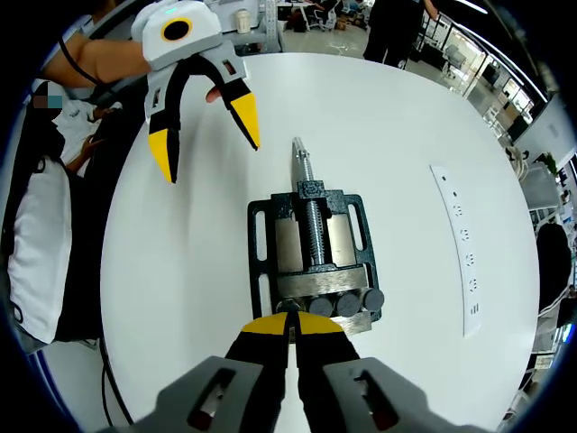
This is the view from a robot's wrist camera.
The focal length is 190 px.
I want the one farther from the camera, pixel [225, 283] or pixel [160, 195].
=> Pixel [160, 195].
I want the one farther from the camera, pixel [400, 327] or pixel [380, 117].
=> Pixel [380, 117].
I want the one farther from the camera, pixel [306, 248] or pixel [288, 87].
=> Pixel [288, 87].
